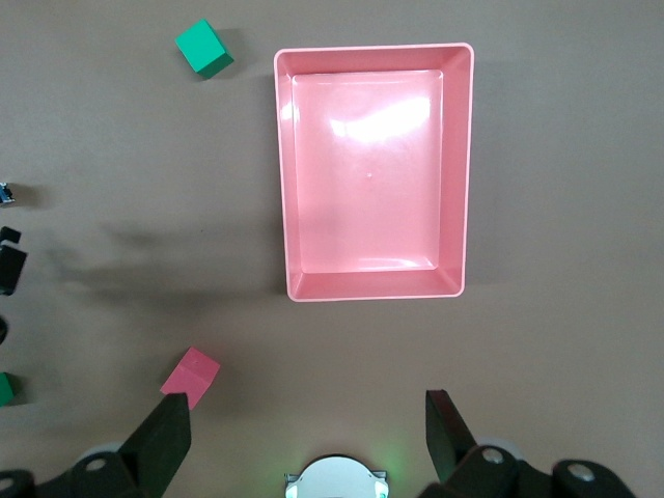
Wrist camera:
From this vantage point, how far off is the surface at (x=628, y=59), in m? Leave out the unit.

0.566

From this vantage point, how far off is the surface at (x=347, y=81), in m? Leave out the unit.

0.575

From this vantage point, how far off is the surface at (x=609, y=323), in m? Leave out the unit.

0.665

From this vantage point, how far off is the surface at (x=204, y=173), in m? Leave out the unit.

0.610

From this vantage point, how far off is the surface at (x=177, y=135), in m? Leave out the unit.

0.596

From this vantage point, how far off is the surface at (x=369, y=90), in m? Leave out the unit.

0.578

